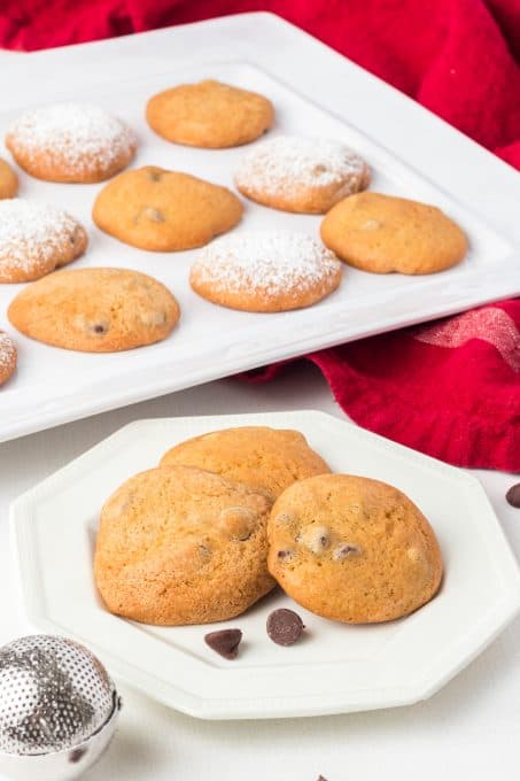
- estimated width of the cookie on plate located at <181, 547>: 5.5 cm.
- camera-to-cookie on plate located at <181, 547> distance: 59.8 cm.
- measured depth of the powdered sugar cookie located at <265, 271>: 75.0 cm.
